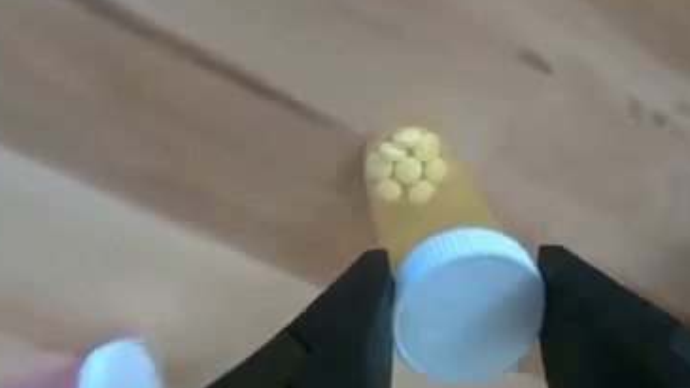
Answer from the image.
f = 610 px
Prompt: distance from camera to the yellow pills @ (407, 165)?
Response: Around 14.9 centimeters

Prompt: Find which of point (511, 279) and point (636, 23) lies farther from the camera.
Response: Point (636, 23)

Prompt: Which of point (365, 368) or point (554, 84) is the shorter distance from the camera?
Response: Point (365, 368)

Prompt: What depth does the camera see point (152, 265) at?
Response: Around 17.1 centimeters

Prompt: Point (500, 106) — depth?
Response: Around 15.3 centimeters

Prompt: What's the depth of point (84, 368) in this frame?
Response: Around 17.2 centimeters

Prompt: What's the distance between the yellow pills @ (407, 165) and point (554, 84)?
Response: Around 4.3 centimeters

